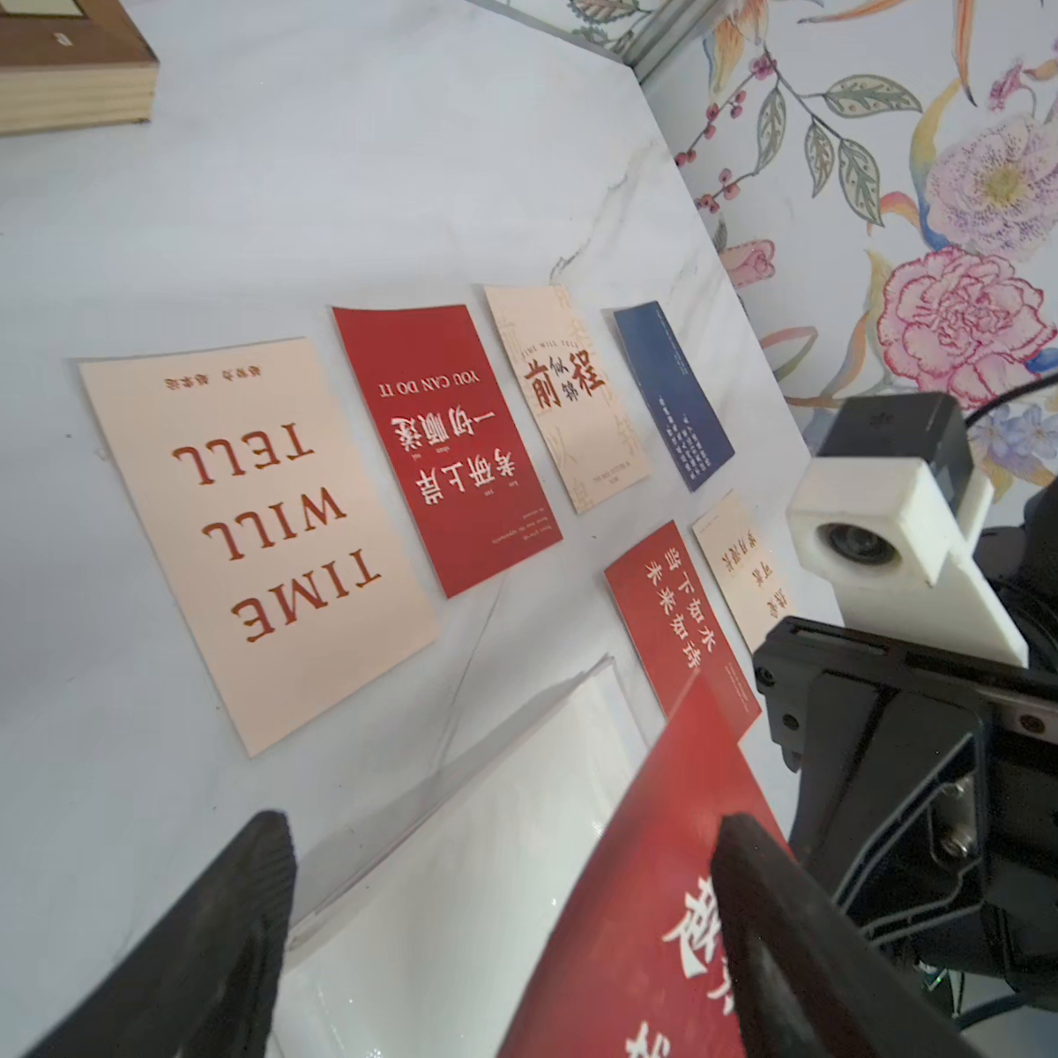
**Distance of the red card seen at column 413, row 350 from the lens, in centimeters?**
Estimated at 31.8 centimetres.

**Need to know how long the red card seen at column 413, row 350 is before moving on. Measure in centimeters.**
Best guess, 14.2 centimetres.

